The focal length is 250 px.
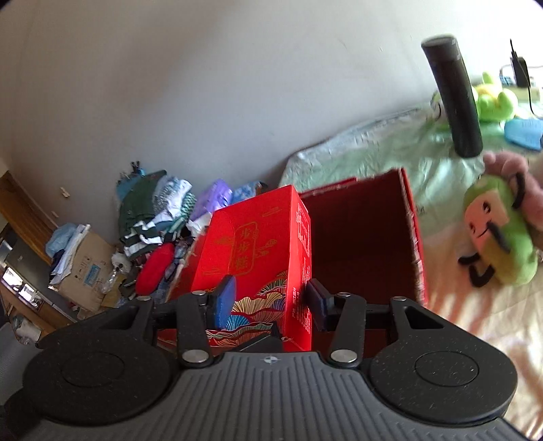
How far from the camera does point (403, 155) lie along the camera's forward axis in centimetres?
42.8

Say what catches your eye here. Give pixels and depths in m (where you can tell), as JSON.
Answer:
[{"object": "box", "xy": [257, 244]}, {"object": "green square plush", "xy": [499, 233]}, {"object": "container", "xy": [367, 231], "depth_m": 0.290}]

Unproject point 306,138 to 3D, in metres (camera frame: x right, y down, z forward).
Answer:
(0.097, -0.232, 0.688)

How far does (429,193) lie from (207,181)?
76.1cm

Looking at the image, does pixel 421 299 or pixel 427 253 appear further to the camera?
pixel 427 253

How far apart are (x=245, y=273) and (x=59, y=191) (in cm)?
192.9

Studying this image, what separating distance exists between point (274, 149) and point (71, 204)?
158.9cm

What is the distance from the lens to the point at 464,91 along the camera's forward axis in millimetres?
254

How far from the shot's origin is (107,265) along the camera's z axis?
1065mm

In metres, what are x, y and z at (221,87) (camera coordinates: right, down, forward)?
(-0.143, -0.372, 0.631)

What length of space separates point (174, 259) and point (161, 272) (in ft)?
0.187

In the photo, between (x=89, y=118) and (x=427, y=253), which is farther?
(x=89, y=118)

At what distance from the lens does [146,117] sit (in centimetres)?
75.2

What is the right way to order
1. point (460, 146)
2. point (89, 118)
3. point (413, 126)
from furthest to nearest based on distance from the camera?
point (89, 118), point (413, 126), point (460, 146)

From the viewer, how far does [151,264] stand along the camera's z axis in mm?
640

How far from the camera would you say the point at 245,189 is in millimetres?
740

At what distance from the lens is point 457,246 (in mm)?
257

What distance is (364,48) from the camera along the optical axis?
462 millimetres
